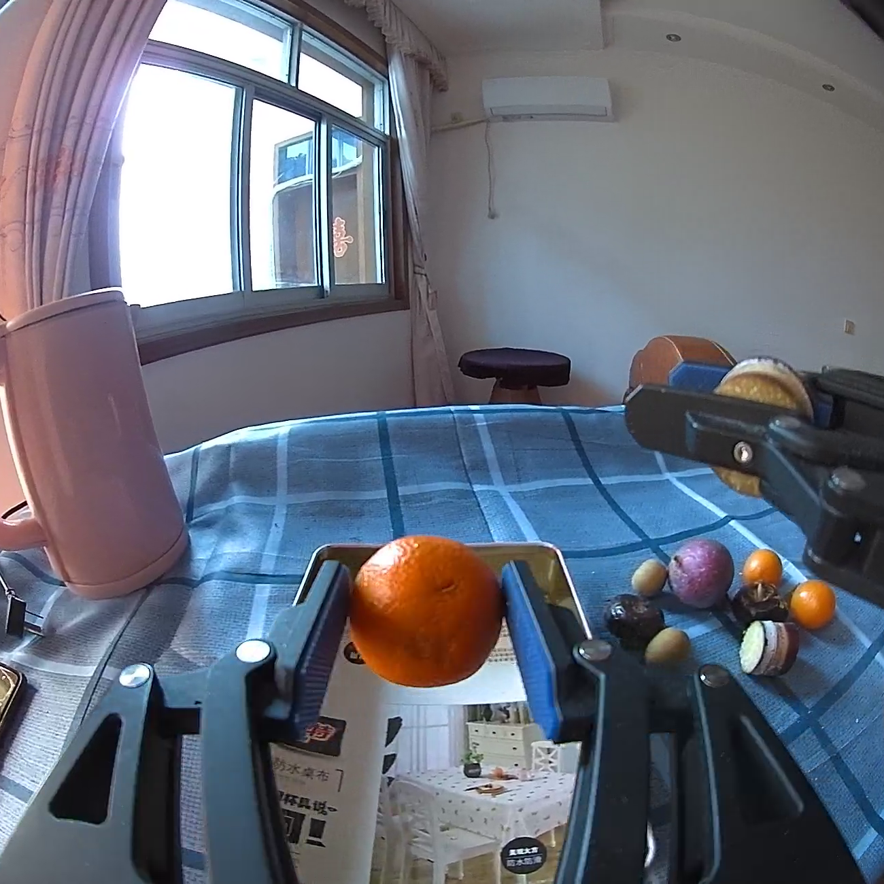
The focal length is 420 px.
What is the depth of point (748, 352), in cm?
192.2
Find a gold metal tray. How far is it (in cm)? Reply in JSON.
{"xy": [563, 579], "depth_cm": 21.9}
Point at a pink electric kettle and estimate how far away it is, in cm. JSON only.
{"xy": [90, 449], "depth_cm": 23.3}
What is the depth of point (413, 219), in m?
2.067
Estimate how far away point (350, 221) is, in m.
1.886
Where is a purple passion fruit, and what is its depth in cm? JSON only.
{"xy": [700, 572], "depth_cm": 21.8}
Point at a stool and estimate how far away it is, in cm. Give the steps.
Pixel: (515, 371)
Edge pixels: (464, 374), (569, 378)
Size in the image = √((569 − 464)² + (378 − 374)²) = 105 px
True size ≈ 55.0 cm
Depth = focal length × true size / size in the image = 420 × 55.0 / 105 = 220.0 cm
